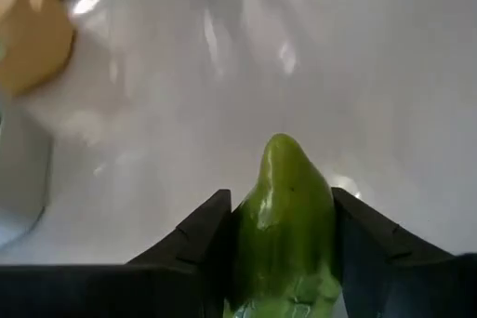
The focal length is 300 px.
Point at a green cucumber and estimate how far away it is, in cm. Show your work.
Position in the image: (284, 226)
Edge pixels: (236, 225), (335, 225)
Size in the image = 335 - 236 = 99 px
Real size: about 2.7 cm
Distance = focal length * real size / size in the image = 300 * 2.7 / 99 = 8.2 cm
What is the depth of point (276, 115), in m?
0.207
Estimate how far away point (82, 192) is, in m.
0.246
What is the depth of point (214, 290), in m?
0.065
